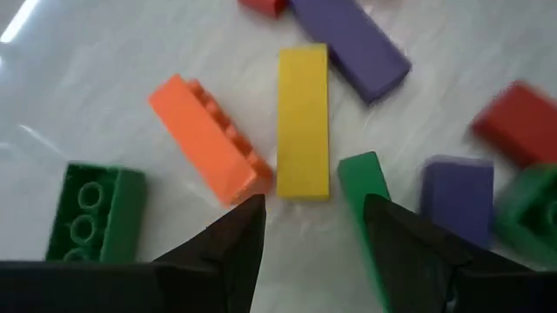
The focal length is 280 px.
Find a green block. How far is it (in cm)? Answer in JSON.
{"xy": [103, 196], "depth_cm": 13.6}
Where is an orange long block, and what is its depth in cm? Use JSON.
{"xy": [237, 173], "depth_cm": 11.9}
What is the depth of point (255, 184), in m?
0.12
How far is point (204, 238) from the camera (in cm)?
7.1
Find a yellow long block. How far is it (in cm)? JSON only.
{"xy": [302, 109], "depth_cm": 13.6}
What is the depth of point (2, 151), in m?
0.18
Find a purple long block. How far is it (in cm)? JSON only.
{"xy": [374, 66], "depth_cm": 13.4}
